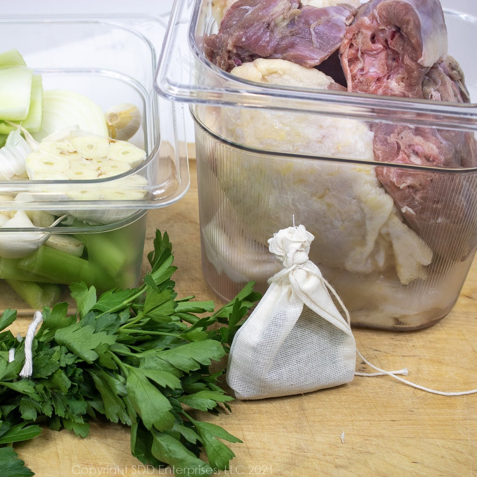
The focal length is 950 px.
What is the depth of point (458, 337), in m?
0.540
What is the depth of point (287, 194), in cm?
49.2
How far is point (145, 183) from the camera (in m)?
0.503
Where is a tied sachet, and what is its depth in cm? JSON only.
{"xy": [292, 330], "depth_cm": 48.8}
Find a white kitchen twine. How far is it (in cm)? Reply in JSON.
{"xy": [27, 346], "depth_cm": 46.5}
